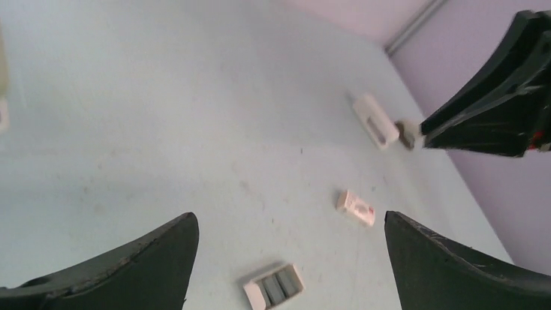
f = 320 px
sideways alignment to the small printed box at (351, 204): 8 centimetres to the right
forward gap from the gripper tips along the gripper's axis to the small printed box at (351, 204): 17 centimetres
